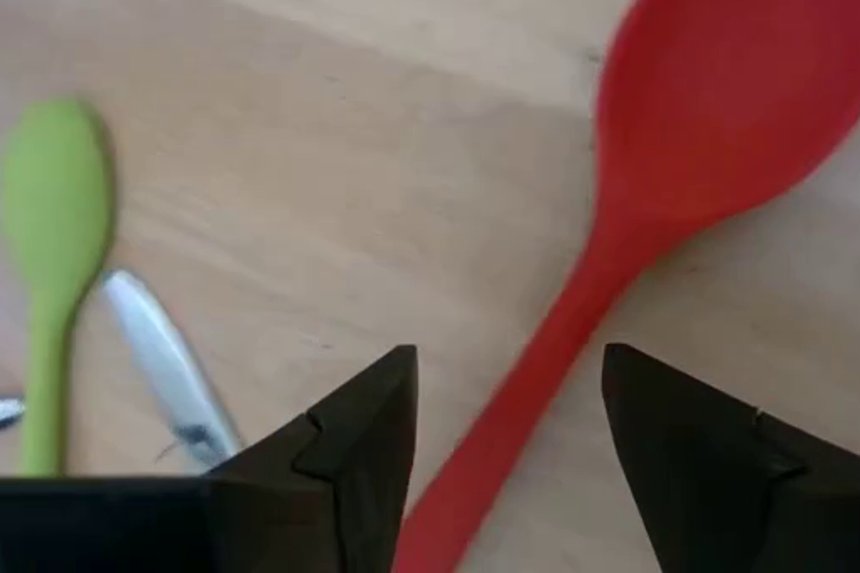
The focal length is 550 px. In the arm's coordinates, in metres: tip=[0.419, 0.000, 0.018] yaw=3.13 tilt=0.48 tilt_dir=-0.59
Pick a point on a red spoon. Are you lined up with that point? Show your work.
Red spoon: pixel (707, 186)
Going straight down, the gripper lands at: (533, 349)
Gap right in the image ≈ 0.035 m
Gap up in the image ≈ 0.036 m
Image right, in the arm's axes = (cos(yaw), sin(yaw)) = (cos(3.13), sin(3.13)) = (-1.000, 0.012)
Image up, in the arm's axes = (-sin(yaw), cos(yaw)) = (-0.012, -1.000)
Move = gap right · image right + gap up · image up = 0.035 · (-1.000, 0.012) + 0.036 · (-0.012, -1.000) = (-0.035, -0.036) m
Goal = tip + move = (0.419, 0.000) + (-0.035, -0.036) = (0.384, -0.036) m
Distance to move = √((-0.035)² + (-0.036)²) = 0.050 m
Lined up (within 0.02 m)? 0.050 ≥ 0.02, so no
